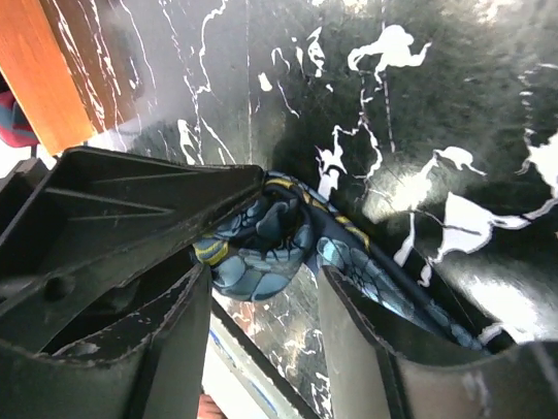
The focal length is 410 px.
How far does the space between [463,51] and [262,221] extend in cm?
8.6

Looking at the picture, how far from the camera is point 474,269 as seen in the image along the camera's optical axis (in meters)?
0.11

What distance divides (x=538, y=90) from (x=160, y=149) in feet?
0.76

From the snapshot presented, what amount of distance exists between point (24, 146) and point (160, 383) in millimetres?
382

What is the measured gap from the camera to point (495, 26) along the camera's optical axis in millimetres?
77

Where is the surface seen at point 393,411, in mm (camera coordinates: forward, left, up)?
(59, -17, -30)

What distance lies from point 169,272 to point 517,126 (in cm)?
13.2

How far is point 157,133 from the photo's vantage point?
255mm

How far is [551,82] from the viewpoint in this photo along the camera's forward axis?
0.07m

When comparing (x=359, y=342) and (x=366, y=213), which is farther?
(x=366, y=213)

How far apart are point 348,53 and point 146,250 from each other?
89mm

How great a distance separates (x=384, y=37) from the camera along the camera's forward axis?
9.6cm

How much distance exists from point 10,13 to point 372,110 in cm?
32.0

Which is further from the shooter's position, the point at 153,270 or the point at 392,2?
the point at 153,270

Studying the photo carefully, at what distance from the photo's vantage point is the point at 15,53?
1.032ft

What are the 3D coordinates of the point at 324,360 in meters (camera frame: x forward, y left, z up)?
(0.236, -0.027, -0.089)

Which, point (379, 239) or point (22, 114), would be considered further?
point (22, 114)

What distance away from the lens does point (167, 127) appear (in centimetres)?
23.7

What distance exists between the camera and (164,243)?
0.14 metres

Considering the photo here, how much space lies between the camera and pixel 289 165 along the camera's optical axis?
15.6cm

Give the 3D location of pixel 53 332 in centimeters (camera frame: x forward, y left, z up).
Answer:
(12.4, 7.1, -3.9)

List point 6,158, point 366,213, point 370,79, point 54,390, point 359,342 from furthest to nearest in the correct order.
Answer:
point 6,158 > point 366,213 > point 370,79 > point 359,342 > point 54,390

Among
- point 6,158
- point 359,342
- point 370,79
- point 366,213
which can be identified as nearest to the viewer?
point 359,342
